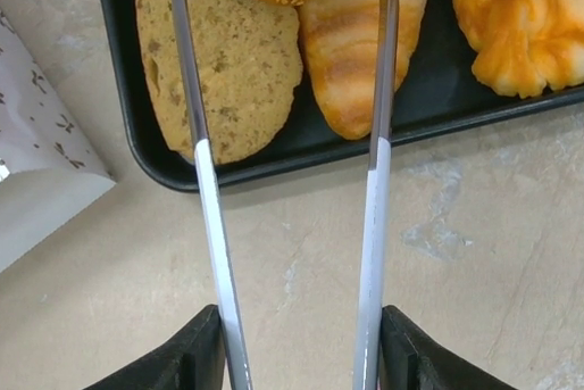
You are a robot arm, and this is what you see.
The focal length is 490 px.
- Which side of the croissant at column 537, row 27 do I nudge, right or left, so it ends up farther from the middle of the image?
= left
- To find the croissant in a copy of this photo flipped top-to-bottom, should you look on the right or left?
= right
